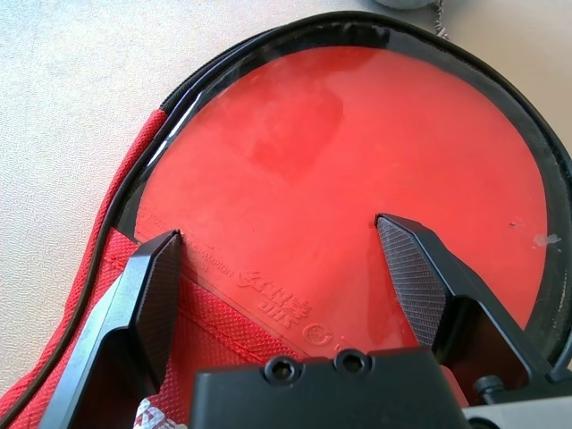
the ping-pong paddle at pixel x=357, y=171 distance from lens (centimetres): 14.1
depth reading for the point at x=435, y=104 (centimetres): 15.4
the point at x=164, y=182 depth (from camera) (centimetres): 13.9
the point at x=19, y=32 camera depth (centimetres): 16.7
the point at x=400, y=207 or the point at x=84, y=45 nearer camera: point at x=400, y=207
